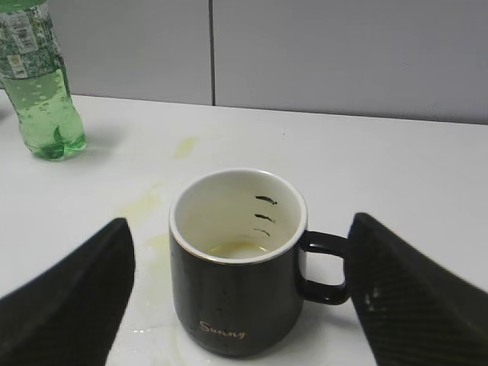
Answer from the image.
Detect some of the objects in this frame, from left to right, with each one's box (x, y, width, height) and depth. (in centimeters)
1. green plastic bottle: [0, 0, 85, 160]; 33.7 cm
2. black mug: [169, 169, 179, 188]; 28.4 cm

